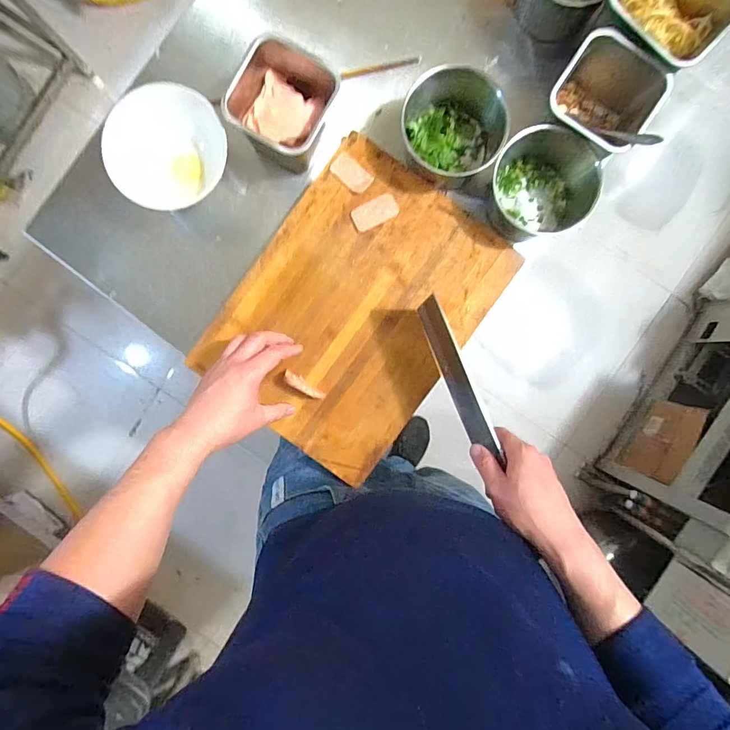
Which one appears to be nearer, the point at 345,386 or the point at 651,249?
the point at 345,386

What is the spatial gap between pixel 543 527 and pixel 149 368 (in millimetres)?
1433

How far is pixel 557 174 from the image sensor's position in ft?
1.951

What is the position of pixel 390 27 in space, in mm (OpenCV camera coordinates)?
(36, -478, 610)

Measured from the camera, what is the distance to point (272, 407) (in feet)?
1.753

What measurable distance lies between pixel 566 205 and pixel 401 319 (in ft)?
0.921

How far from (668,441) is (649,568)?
352 mm

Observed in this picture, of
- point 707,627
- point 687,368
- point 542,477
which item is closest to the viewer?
point 542,477

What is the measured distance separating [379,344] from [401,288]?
0.083 m

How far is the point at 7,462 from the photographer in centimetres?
150.1

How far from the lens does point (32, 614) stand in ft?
1.077

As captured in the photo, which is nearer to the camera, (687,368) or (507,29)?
(507,29)

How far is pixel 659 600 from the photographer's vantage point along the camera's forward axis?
3.364 ft

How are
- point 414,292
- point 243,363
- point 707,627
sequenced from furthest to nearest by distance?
point 707,627
point 414,292
point 243,363

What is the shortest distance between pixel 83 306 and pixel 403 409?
1.315 meters

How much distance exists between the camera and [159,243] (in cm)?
61.7

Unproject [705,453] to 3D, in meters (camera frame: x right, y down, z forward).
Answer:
(0.859, 0.223, 1.088)

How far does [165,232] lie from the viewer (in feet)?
2.020

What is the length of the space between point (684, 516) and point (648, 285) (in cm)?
75.1

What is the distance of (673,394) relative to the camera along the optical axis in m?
1.375

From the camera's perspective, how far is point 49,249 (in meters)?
0.616

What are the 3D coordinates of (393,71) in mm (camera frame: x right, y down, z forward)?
(40, -412, 605)
